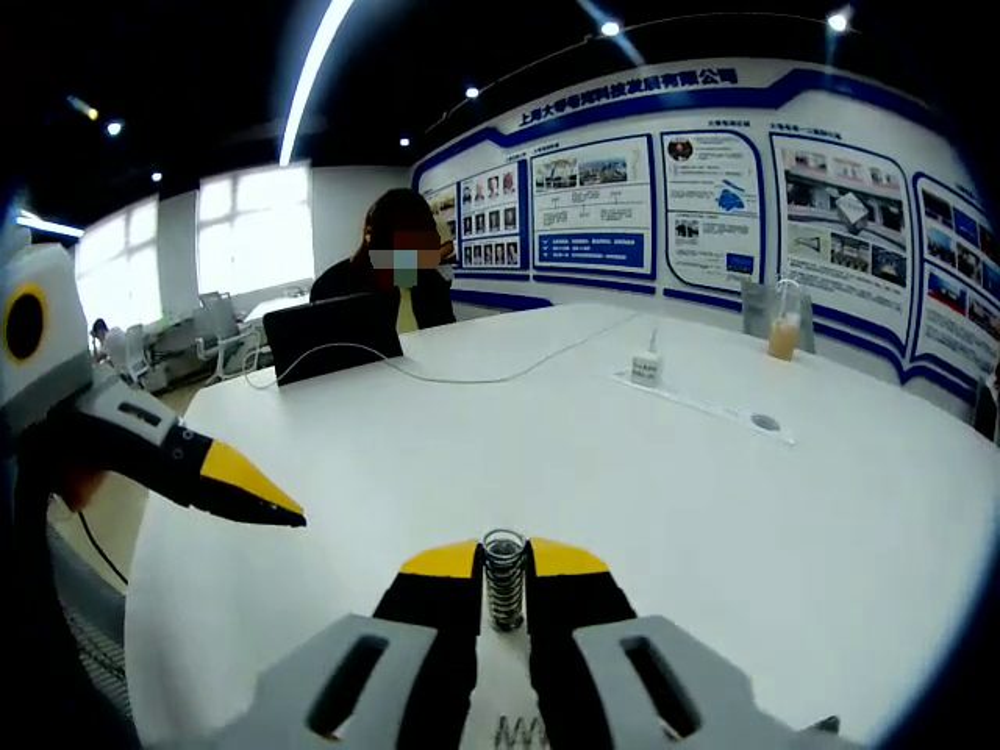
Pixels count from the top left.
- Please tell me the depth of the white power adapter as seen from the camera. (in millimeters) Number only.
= 387
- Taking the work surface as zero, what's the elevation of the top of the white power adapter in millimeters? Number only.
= 40
